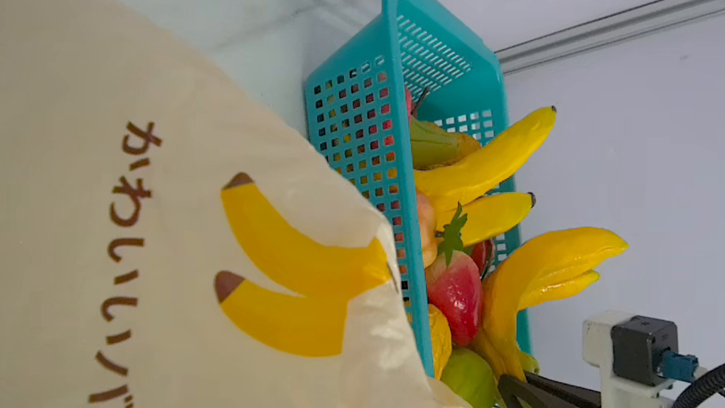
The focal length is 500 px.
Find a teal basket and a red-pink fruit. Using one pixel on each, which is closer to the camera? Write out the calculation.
Teal basket: at (417, 47), depth ≈ 43.6 cm
Red-pink fruit: at (452, 279), depth ≈ 38.7 cm
Comparison: 38.7 < 43.6
Closer to the camera: red-pink fruit
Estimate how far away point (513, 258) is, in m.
0.435
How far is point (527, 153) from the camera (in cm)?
41.6
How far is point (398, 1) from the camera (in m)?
0.352
